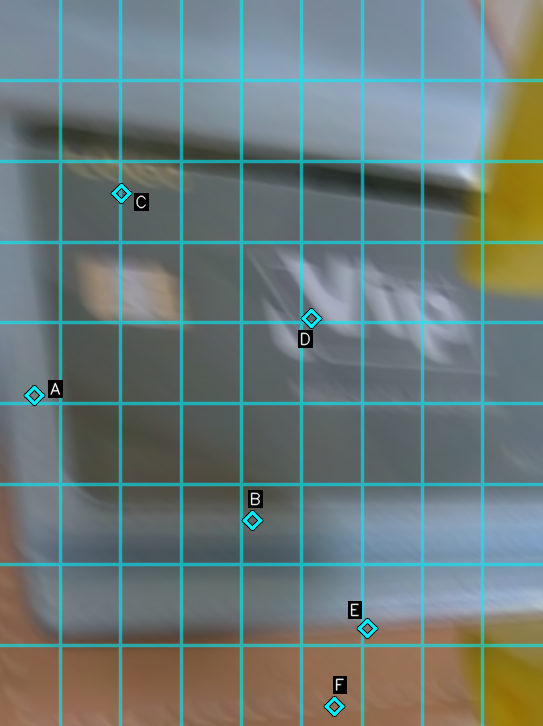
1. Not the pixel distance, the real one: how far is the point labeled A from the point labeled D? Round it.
Approximately 4cm
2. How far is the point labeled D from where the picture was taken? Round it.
Approximately 12cm
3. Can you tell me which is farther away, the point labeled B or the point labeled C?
The point labeled C
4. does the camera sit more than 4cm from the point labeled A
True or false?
True
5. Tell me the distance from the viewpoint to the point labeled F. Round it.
Approximately 10cm
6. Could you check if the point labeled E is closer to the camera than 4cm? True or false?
False
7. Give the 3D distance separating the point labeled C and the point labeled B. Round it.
Approximately 5cm
